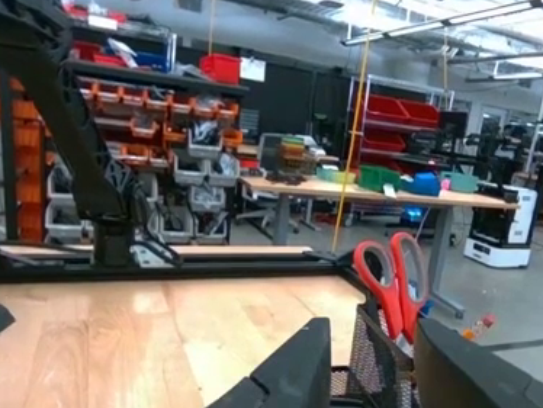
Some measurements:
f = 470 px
How far left/right, up/down and in/out from the fingertips is the organizer at pixel column 385, row 407?
A. 3.8 cm to the right; 19.9 cm up; 22.4 cm forward
B. 3.8 cm to the left; 19.9 cm down; 22.4 cm forward
C. 3.8 cm to the right; 19.9 cm down; 22.4 cm forward
D. 3.8 cm to the left; 19.9 cm up; 22.4 cm forward
C. 3.8 cm to the right; 19.9 cm down; 22.4 cm forward
